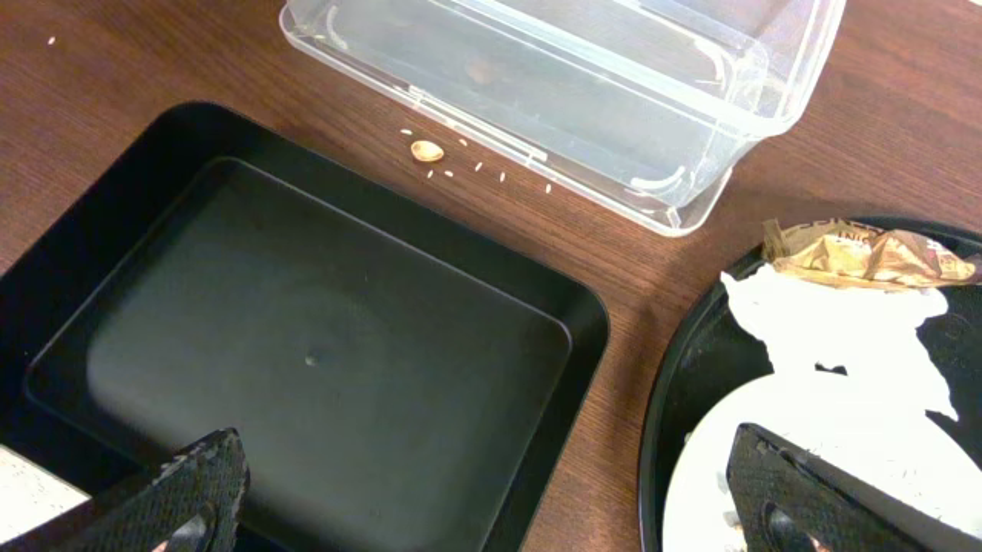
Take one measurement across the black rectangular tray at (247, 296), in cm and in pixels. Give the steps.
True span ≈ 27.2 cm
Edges: (39, 242), (543, 491)
Span in the image = √((543 − 39)² + (491 − 242)²) = 562 px
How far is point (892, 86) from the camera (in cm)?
38.8
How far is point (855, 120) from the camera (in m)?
0.372
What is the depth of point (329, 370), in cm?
26.9
